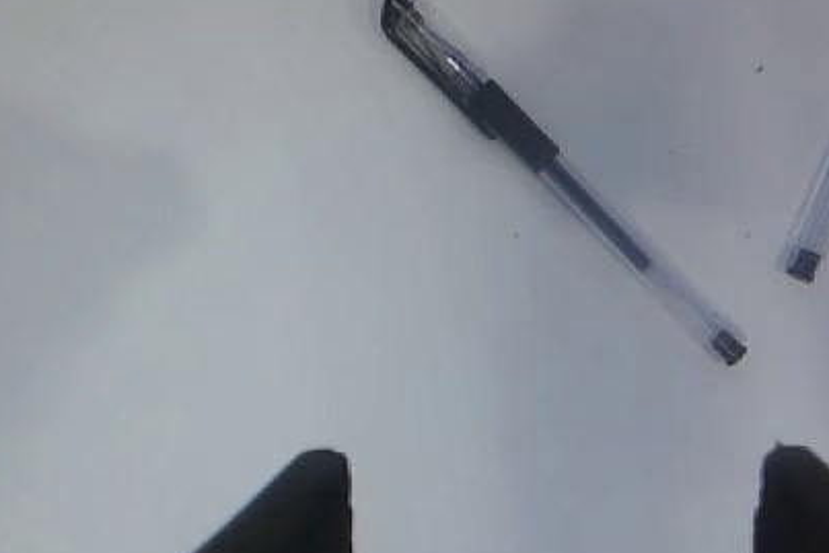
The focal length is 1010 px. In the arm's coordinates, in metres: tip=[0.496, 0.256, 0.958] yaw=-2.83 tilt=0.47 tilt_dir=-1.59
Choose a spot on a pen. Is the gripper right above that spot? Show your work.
Pen: at (488, 107)
Where the gripper would land: (446, 406)
Gap right in the image ≈ 0.010 m
Gap up in the image ≈ 0.088 m
Image right, in the arm's axes = (cos(yaw), sin(yaw)) = (cos(-2.83), sin(-2.83)) = (-0.952, -0.307)
Image up, in the arm's axes = (-sin(yaw), cos(yaw)) = (0.307, -0.952)
Move = gap right * image right + gap up * image up = 0.010 * (-0.952, -0.307) + 0.088 * (0.307, -0.952) = (0.017, -0.087) m
Target = tip + move = (0.496, 0.256) + (0.017, -0.087) = (0.513, 0.169) m
Length of the move = sqrt(0.017^2 + (-0.087)^2) = 0.089 m
Lined up (within 0.02 m)? 0.089 >= 0.02, so no
